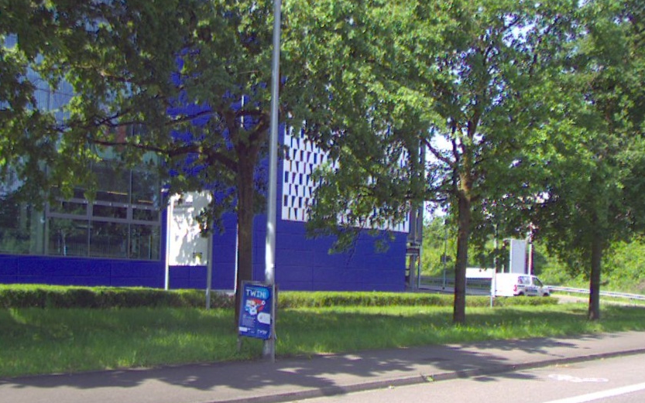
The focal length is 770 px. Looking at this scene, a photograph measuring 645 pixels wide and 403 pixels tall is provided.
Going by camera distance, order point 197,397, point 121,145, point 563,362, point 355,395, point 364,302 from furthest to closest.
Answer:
point 364,302
point 121,145
point 563,362
point 355,395
point 197,397

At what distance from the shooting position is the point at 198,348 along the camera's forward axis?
12661mm

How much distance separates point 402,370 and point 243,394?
12.4 ft

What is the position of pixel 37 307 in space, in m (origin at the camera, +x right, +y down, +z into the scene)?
(-8.06, 2.85, 20.71)

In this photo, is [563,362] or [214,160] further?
[214,160]

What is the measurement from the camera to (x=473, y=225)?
30460 mm

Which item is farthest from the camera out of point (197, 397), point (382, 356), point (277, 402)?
point (382, 356)

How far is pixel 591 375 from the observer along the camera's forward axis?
13660 mm

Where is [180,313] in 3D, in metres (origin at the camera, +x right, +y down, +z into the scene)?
(-4.22, 3.21, 22.51)

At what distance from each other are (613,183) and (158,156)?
44.7 ft

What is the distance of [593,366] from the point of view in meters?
15.5

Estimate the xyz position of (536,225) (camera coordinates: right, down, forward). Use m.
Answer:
(9.23, 1.12, 36.64)

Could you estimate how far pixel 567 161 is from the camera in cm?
2363

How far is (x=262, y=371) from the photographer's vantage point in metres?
11.3

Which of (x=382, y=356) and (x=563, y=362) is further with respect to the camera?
(x=563, y=362)

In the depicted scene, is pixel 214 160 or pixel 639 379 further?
pixel 214 160

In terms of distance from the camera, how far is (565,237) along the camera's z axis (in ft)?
119

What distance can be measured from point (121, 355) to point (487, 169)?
695 inches

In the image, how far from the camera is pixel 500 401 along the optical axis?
10.4 meters

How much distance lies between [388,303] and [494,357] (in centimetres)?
1997

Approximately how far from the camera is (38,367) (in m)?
9.88

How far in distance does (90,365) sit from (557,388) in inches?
267

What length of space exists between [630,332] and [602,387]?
490 inches
